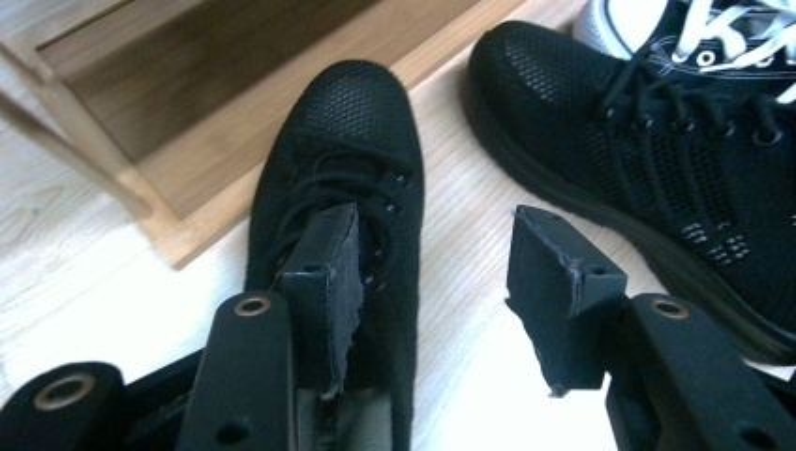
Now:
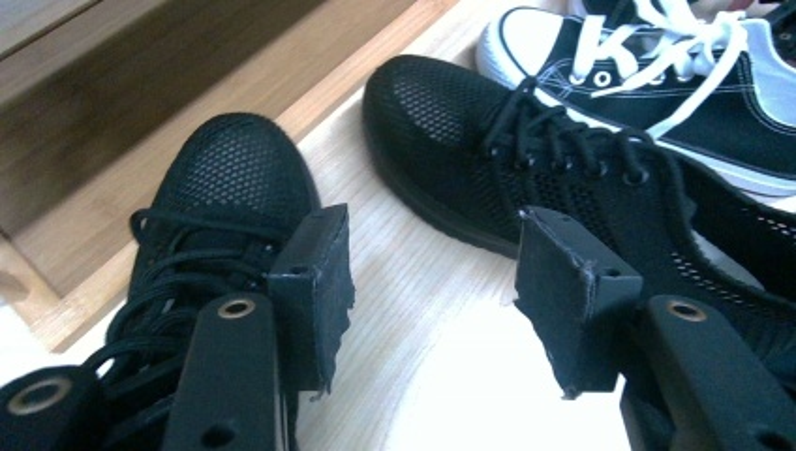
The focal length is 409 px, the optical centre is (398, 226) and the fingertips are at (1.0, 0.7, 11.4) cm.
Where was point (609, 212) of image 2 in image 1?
[729, 172]
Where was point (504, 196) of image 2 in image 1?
[614, 156]
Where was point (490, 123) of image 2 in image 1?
[607, 85]
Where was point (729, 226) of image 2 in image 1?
out of view
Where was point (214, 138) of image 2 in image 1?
[336, 82]
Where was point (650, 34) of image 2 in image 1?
[761, 16]
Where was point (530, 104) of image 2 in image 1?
[645, 71]
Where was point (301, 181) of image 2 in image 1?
[411, 127]
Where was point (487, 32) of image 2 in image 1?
[590, 7]
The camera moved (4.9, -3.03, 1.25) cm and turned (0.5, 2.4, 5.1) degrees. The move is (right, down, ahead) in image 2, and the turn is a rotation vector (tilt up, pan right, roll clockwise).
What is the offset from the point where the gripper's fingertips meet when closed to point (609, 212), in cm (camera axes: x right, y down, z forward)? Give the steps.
In image 1: (729, 172)
Lens distortion: small
With the camera's turn undone = (729, 172) rotated by (-0.5, -2.4, -5.1) degrees = (695, 150)
Parallax in x = 695 - 609 = 86 px
Pixels from centre = 695 - 398 = 297 px
Depth = (focal length × move right - pixels from centre × move ahead) / parallax = (409 × 4.9 - 297 × 1.25) / 86 = (2004.1 - 371.25) / 86 = 1632.85 / 86 = 19.0 cm
Right of the camera = (x - centre x) × depth / focal length = (609 - 398) × 19.0 / 409 = 9.8 cm
Down from the camera = (y - centre y) × depth / focal length = (212 - 226) × 19.0 / 409 = -0.7 cm
From the fingertips = (right, down, depth) - fingertips = (9.8, -0.7, 19.0) - (1.0, 0.7, 11.4) = (8.8, -1.4, 7.6) cm
Between the fingers? no
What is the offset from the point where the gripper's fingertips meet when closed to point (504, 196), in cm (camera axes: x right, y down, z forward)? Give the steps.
In image 1: (614, 156)
Lens distortion: small
With the camera's turn undone = (614, 156) rotated by (-0.5, -2.4, -5.1) degrees = (586, 143)
Parallax in x = 586 - 504 = 82 px
Pixels from centre = 586 - 398 = 188 px
Depth = (focal length × move right - pixels from centre × move ahead) / parallax = (409 × 4.9 - 188 × 1.25) / 82 = (2004.1 - 235) / 82 = 1769.1 / 82 = 21.6 cm
Right of the camera = (x - centre x) × depth / focal length = (504 - 398) × 21.6 / 409 = 5.6 cm
Down from the camera = (y - centre y) × depth / focal length = (196 - 226) × 21.6 / 409 = -1.6 cm
From the fingertips = (right, down, depth) - fingertips = (5.6, -1.6, 21.6) - (1.0, 0.7, 11.4) = (4.6, -2.3, 10.2) cm
Between the fingers? no
